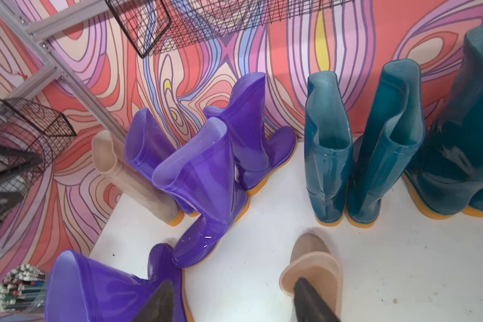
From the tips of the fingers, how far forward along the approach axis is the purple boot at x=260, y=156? roughly 40.1 cm
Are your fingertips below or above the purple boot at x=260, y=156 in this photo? below
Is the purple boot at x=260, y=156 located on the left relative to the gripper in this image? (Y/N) N
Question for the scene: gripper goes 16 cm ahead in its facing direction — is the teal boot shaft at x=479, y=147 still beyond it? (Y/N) Y
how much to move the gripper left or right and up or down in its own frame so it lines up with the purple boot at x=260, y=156 5.7 cm to the right, 9.9 cm down
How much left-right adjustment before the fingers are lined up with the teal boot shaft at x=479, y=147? 33.0 cm to the right
